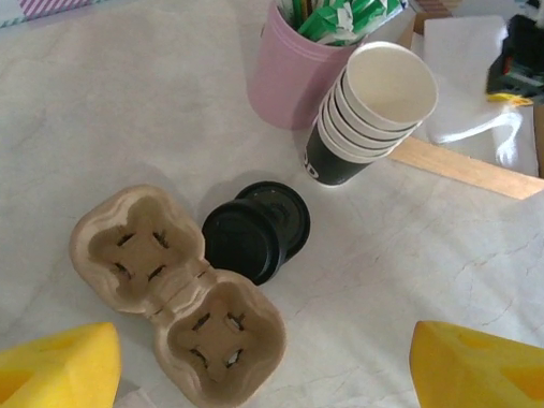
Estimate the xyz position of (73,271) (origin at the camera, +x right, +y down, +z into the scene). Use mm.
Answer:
(-202, 68, 425)

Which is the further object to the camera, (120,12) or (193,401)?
(120,12)

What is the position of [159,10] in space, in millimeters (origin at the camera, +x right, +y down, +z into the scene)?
(-155, -267, 563)

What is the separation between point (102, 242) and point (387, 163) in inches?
14.20

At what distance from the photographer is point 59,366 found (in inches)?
2.79

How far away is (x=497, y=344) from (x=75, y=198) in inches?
17.77

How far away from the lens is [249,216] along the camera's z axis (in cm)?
41.2

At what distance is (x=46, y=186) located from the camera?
0.448 m

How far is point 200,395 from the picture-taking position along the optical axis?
0.348 m

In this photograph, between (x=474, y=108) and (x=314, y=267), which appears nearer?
(x=314, y=267)

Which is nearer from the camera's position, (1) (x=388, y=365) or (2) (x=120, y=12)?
(1) (x=388, y=365)

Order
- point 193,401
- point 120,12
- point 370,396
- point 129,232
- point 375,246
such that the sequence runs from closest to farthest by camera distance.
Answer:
1. point 193,401
2. point 129,232
3. point 370,396
4. point 375,246
5. point 120,12

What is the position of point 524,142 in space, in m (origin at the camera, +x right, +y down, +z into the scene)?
(0.345, -0.085, 0.579)

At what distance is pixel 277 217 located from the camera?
0.430 m

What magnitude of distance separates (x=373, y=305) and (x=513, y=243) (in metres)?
0.220

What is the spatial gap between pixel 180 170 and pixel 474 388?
44.6cm

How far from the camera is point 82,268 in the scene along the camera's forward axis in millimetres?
363

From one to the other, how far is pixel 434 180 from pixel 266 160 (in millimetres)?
226

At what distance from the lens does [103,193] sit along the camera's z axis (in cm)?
45.9

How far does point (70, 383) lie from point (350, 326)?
42.6cm

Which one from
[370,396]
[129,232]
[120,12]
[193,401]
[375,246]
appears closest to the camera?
[193,401]

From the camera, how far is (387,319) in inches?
18.88

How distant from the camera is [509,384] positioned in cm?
6.6
